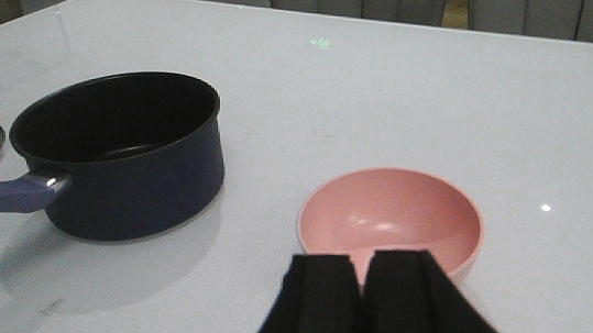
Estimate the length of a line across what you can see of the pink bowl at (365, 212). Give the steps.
True span ~ 13.1 cm
Edges: (298, 227), (482, 225)
Apparent span = sqrt((482 - 298)**2 + (227 - 225)**2) = 184 px
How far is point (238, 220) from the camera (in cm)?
48.2
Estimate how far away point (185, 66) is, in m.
0.780
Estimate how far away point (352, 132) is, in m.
0.614
